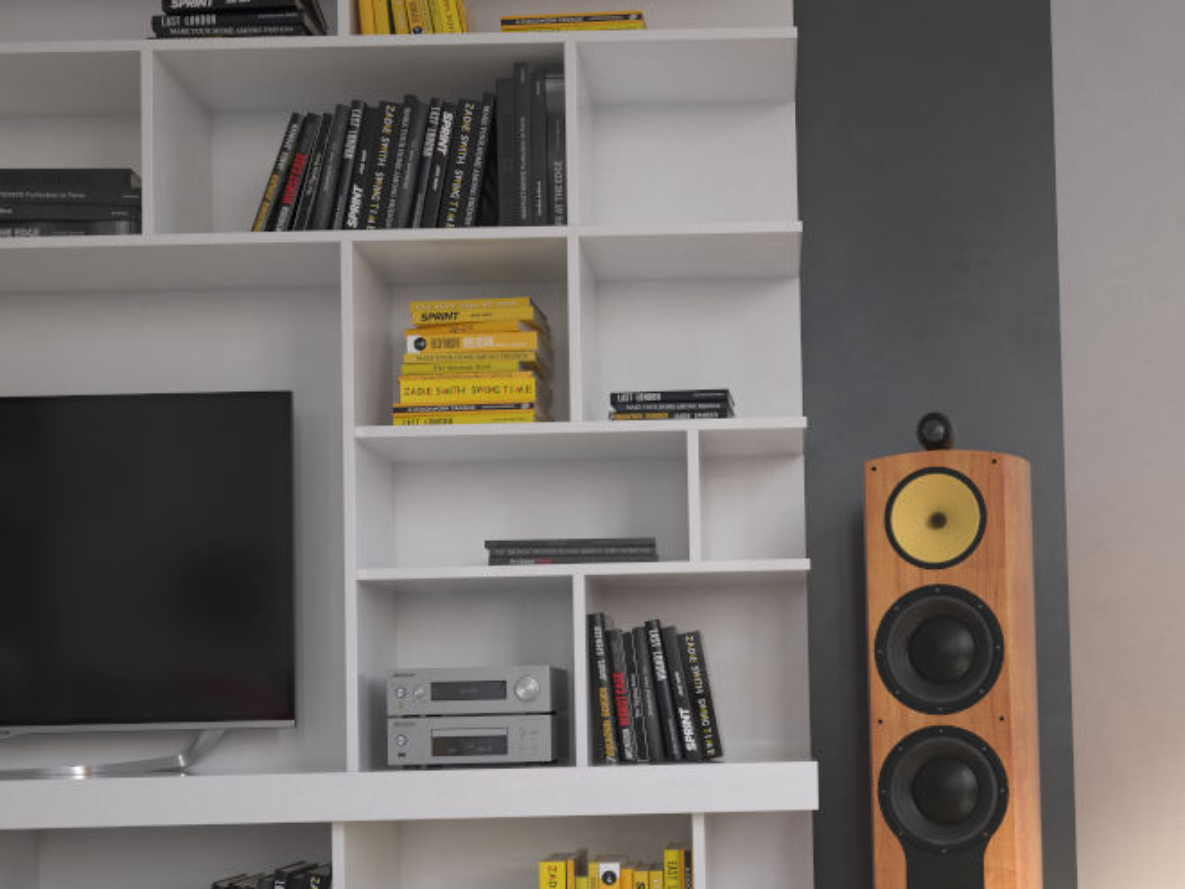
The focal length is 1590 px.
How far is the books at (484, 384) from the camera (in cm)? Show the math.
Edge pixels: (400, 390), (547, 384)
Real size ≈ 27.7 cm
Size in the image = sqrt((547 - 400)^2 + (390 - 384)^2) = 147 px
Depth = focal length * real size / size in the image = 1590 * 27.7 / 147 = 299.6 cm
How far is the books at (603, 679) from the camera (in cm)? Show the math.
Edge pixels: (599, 612), (609, 764)
Real size ≈ 27.9 cm
Size in the image = sqrt((609 - 599)^2 + (764 - 612)^2) = 152 px
Depth = focal length * real size / size in the image = 1590 * 27.9 / 152 = 291.8 cm
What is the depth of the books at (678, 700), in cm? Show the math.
Edge pixels: (665, 623), (695, 761)
Real size ≈ 25.8 cm
Size in the image = sqrt((695 - 665)^2 + (761 - 623)^2) = 141 px
Depth = focal length * real size / size in the image = 1590 * 25.8 / 141 = 290.9 cm
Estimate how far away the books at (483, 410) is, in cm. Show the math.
Edge pixels: (391, 411), (549, 412)
Real size ≈ 29.3 cm
Size in the image = sqrt((549 - 391)^2 + (412 - 411)^2) = 158 px
Depth = focal length * real size / size in the image = 1590 * 29.3 / 158 = 294.9 cm
